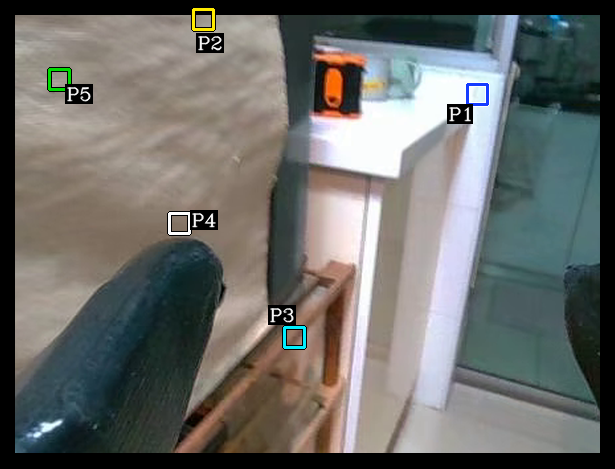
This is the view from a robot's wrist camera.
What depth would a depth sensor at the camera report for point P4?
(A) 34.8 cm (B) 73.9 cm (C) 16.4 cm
(A)
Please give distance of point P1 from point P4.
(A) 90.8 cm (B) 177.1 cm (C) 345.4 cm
(A)
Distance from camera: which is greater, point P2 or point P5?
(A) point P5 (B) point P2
(B)
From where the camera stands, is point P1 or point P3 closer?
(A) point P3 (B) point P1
(A)
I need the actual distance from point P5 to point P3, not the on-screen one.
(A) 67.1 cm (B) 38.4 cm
(B)
